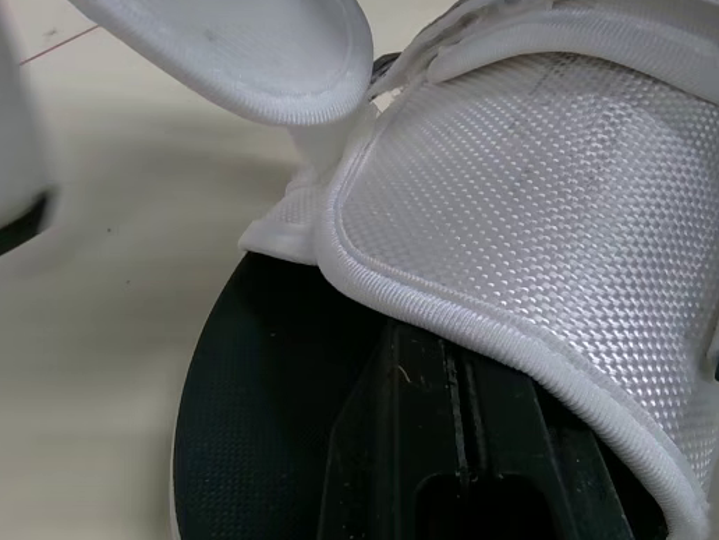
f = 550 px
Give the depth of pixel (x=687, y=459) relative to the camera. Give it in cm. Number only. 7.2
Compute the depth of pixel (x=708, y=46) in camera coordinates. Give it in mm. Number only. 82
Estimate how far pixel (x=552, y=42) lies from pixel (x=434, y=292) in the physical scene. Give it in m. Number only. 0.051
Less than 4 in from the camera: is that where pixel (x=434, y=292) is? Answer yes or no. Yes
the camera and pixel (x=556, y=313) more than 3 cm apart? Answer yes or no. Yes
